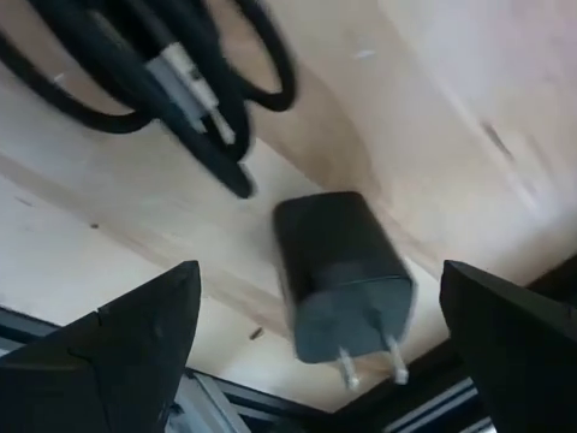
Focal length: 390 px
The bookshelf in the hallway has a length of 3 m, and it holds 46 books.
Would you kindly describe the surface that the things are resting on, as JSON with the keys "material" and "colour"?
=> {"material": "wood", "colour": "light brown"}
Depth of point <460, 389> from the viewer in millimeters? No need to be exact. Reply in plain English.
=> Point <460, 389> is at a depth of 182 mm.
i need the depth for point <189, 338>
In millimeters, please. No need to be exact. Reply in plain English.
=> Point <189, 338> lies at roughly 97 mm from the camera.
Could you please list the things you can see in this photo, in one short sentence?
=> There is a black charger plug with two metal prongs, a coiled black cable, and two dark gripper fingers on a wooden surface.
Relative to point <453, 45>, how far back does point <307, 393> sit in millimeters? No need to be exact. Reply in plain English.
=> Point <307, 393> sits deeper in the scene than point <453, 45>, by 100 mm.
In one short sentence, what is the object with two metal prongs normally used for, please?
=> It is normally plugged into a wall socket to power or charge electronic devices.
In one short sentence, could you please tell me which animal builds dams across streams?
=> Beavers build dams across streams using branches and mud.
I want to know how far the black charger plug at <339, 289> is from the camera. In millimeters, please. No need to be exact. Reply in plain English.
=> The camera sees the black charger plug at <339, 289> at a depth of 95 mm.
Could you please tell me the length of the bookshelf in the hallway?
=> It is 3 m.
